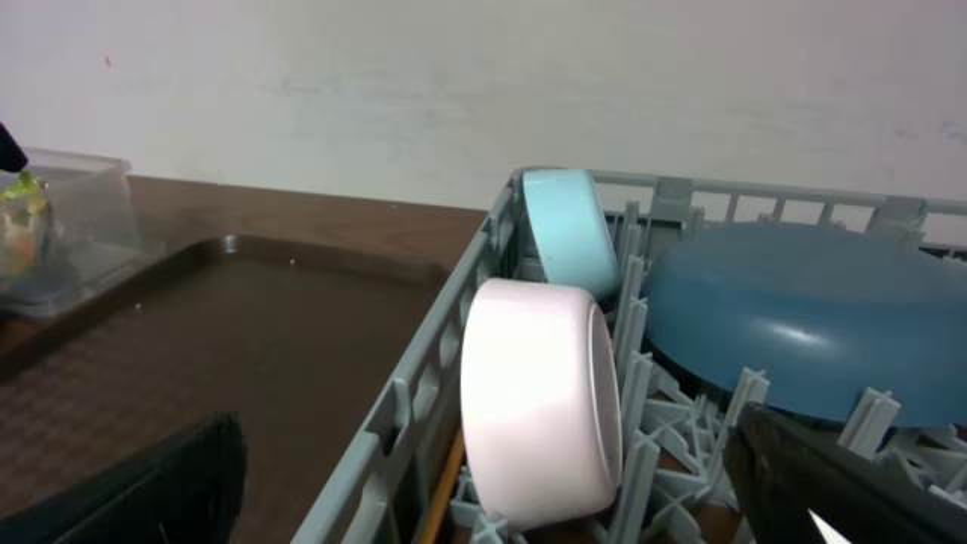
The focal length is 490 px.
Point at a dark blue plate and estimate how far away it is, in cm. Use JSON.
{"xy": [818, 304], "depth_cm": 25.6}
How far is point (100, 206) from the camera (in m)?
0.46
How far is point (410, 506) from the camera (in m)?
0.23
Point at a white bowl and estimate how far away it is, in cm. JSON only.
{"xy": [538, 383], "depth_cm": 18.8}
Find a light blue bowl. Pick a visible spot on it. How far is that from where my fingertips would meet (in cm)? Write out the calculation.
Where the fingertips would meet: at (477, 449), depth ≈ 9.5 cm
Light blue bowl: at (571, 239), depth ≈ 33.3 cm
Forward = object depth − fingertip depth = 33.3 − 9.5 = 23.8 cm
Right of the fingertips ≈ 6.3 cm
Down from the fingertips ≈ -5.5 cm
Straight-line distance = √(forward² + right² + down²) = √(23.8² + 6.3² + (-5.5)²) = 25.2 cm
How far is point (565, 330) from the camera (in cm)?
20.0
